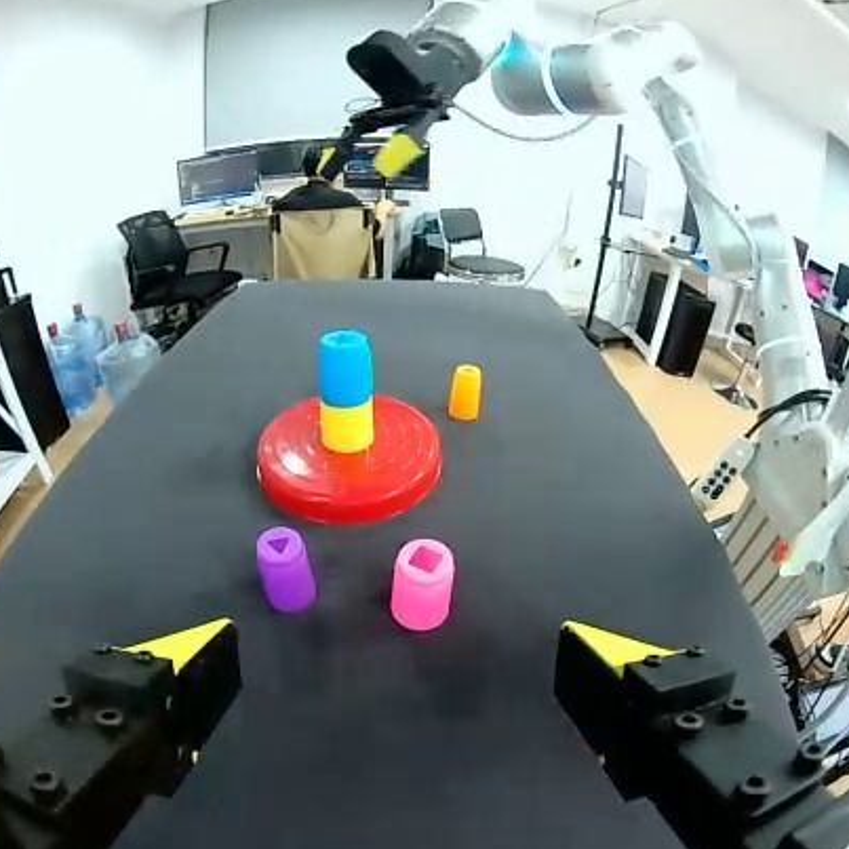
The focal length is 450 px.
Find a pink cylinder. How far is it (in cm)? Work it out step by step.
Position in the image: (422, 586)
Endpoints: (392, 585), (453, 585)
Size in the image = 453 − 392 = 61 px
Real size ≈ 3.8 cm
Depth = focal length × real size / size in the image = 450 × 3.8 / 61 = 28.0 cm
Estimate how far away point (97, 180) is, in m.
1.758
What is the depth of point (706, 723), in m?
0.054
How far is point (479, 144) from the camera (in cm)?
252.9
